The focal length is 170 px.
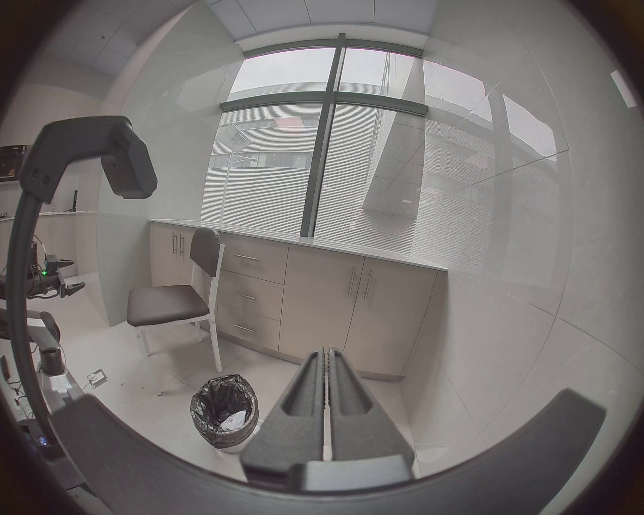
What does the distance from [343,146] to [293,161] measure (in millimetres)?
433

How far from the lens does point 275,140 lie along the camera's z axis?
134.8cm

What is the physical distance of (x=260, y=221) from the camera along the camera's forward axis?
144.9 cm

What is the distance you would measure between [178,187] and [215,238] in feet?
3.673

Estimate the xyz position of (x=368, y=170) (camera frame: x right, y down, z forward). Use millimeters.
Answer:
(359, -679, 1247)

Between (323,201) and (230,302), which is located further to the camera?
(323,201)

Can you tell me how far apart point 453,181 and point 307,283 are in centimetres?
94.2

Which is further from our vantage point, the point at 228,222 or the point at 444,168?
the point at 228,222

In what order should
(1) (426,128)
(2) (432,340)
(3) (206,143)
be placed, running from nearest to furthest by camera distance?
(2) (432,340)
(1) (426,128)
(3) (206,143)

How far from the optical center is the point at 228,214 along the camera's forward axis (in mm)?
1504

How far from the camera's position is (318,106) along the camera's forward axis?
124.5 centimetres

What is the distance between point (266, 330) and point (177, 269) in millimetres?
791

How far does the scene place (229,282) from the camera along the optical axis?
95.2 centimetres

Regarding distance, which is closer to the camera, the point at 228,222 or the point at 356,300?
the point at 356,300

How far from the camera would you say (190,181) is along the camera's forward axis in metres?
1.325

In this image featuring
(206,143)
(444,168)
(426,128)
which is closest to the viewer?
(444,168)

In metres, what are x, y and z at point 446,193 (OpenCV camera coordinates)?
(0.692, -0.358, 0.808)

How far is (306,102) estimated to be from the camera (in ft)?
4.076

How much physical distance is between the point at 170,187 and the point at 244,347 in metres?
1.455

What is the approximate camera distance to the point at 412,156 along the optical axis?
46.75 inches

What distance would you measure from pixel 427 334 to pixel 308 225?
3.406ft

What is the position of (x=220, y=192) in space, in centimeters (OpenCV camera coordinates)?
(-100.5, -63.5, 149.7)

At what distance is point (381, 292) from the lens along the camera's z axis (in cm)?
81.6
